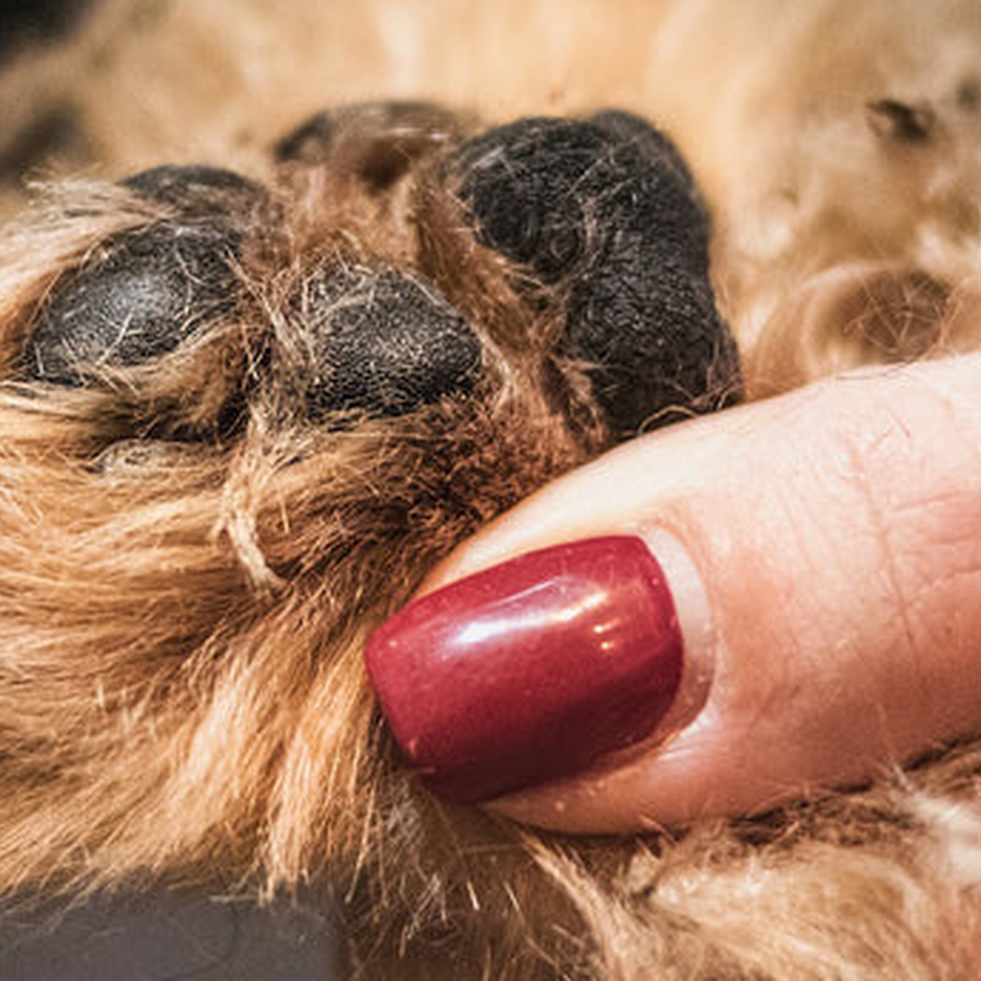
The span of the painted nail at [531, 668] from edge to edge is 1.0 cm.
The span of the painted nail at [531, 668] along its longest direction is 1.4 cm.
